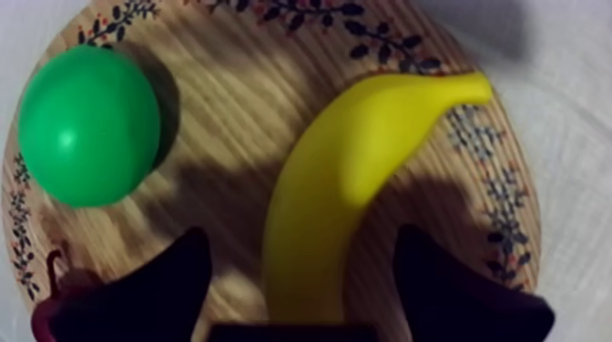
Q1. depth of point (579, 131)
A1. 13.3 cm

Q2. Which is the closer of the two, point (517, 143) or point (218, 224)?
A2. point (517, 143)

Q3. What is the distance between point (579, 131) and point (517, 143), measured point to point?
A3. 4.5 cm

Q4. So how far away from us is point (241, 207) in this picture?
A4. 15.1 cm

